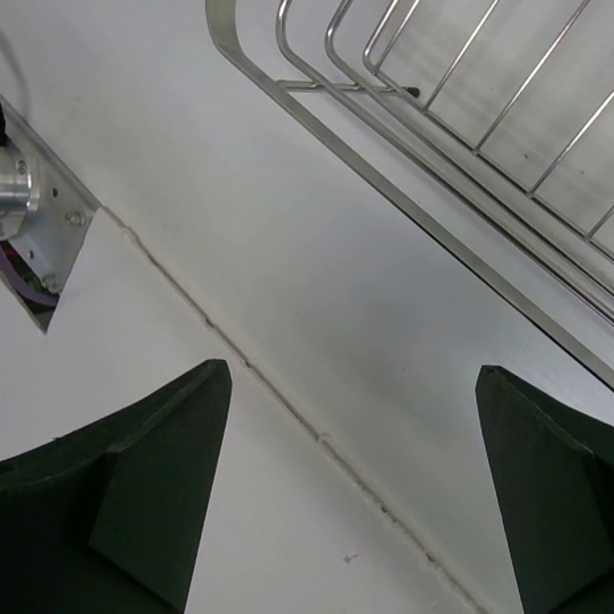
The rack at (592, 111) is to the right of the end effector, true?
yes
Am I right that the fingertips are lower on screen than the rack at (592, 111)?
yes
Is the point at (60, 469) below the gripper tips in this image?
yes
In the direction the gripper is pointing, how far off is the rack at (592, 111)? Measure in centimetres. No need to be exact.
roughly 12 centimetres
